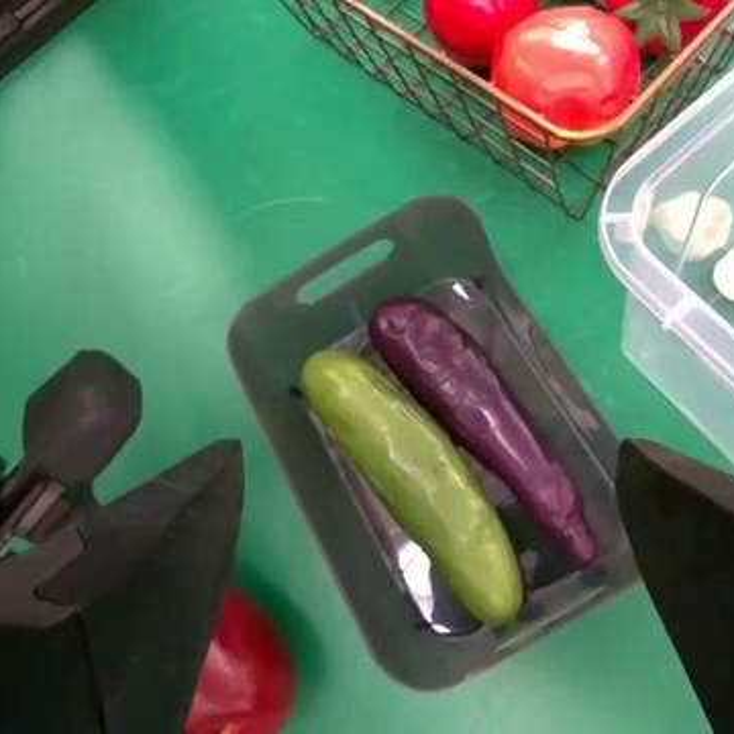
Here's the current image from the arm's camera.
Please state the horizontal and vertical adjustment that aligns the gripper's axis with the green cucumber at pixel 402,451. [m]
left by 0.003 m and down by 0.099 m
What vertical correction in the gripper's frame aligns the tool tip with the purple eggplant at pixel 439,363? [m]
down by 0.064 m
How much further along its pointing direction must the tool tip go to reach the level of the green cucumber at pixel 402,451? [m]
0.197 m
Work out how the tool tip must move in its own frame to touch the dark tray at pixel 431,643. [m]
right by 0.011 m, down by 0.185 m and forward by 0.161 m
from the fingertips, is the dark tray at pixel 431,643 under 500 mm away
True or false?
true
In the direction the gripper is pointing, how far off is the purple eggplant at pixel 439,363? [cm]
22.5 cm
